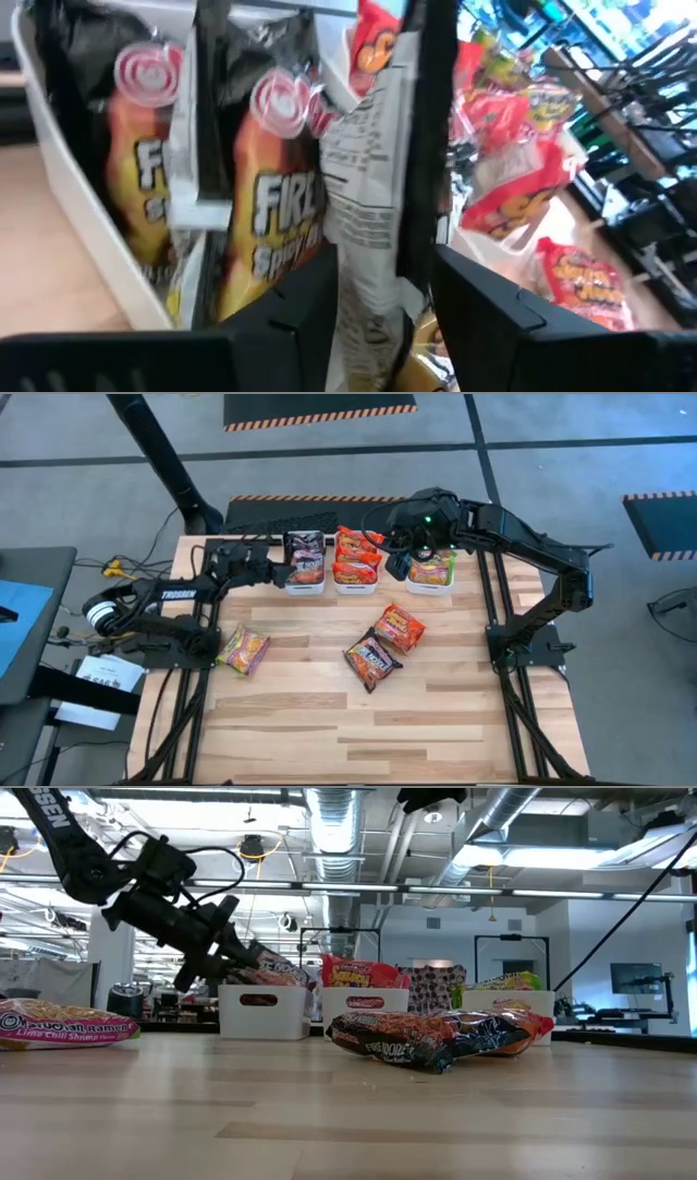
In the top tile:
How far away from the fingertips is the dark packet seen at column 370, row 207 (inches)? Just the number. 1
